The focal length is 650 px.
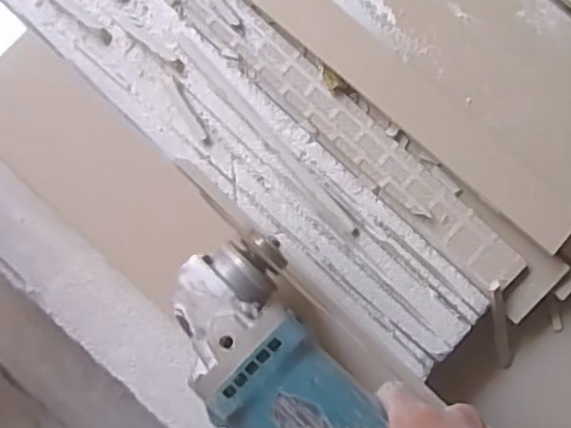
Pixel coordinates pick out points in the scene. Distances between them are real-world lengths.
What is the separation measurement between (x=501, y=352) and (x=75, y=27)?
383 millimetres

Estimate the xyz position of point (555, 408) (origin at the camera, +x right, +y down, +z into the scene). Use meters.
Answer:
(0.212, 0.154, 0.488)

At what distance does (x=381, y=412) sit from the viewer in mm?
364

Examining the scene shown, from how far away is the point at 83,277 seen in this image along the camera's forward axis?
1.506ft

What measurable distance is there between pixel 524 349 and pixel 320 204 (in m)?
0.206

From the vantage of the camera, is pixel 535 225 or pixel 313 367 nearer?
pixel 313 367

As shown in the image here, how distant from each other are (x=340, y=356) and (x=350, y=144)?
5.78 inches

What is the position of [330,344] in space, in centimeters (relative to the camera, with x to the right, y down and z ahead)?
(3.2, 8.5, 43.2)

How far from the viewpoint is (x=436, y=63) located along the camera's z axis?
0.465 meters

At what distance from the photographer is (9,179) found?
470mm

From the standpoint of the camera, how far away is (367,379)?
431mm

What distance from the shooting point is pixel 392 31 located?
46.9 cm

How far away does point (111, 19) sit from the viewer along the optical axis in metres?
0.463

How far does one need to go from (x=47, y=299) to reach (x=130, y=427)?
127 mm

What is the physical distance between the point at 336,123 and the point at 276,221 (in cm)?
8.3

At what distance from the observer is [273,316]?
36.6 cm

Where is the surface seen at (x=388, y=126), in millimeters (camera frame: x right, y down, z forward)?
(75, -64, 462)

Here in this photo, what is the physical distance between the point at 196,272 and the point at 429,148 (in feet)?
0.620

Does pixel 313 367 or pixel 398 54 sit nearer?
pixel 313 367

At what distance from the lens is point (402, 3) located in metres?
0.470

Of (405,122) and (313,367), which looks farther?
(405,122)
